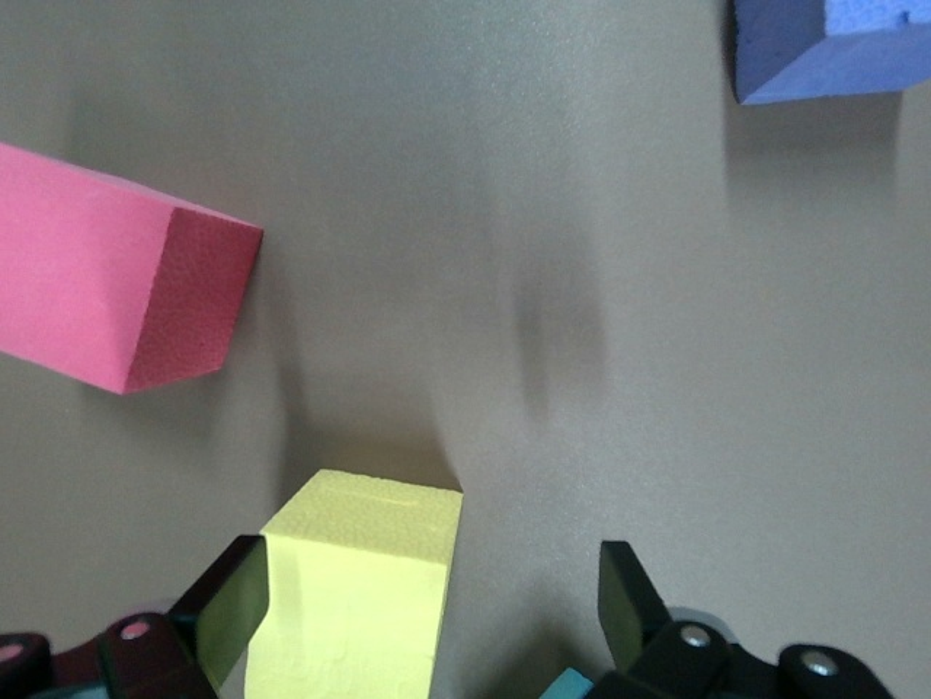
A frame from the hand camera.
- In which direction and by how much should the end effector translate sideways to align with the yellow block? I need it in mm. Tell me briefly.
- Close to 23 millimetres left.
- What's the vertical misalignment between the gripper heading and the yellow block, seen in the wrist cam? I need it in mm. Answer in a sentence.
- That's 5 millimetres up, gripper frame.
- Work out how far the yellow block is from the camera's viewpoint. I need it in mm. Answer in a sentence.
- The depth is 168 millimetres.
